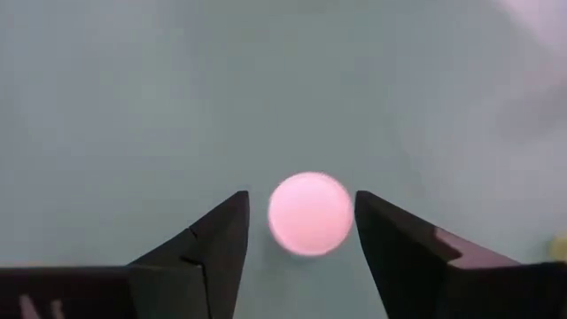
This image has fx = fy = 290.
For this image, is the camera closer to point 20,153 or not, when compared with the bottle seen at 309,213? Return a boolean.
False
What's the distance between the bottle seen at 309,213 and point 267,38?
Roughly 14.7cm
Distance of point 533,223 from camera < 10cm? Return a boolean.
False
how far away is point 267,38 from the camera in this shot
Roughly 19.9cm
